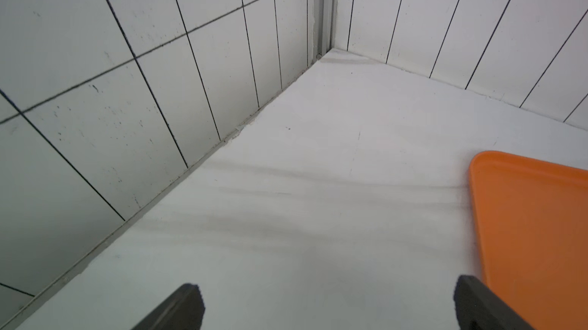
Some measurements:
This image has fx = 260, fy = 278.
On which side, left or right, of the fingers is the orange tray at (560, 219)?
right
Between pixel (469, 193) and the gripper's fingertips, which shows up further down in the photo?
the gripper's fingertips
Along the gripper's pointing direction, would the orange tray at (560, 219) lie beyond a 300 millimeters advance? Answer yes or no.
no
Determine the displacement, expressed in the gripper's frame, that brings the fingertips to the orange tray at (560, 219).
246 millimeters to the right, 86 millimeters down, 129 millimeters forward
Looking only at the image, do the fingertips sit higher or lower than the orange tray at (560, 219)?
lower
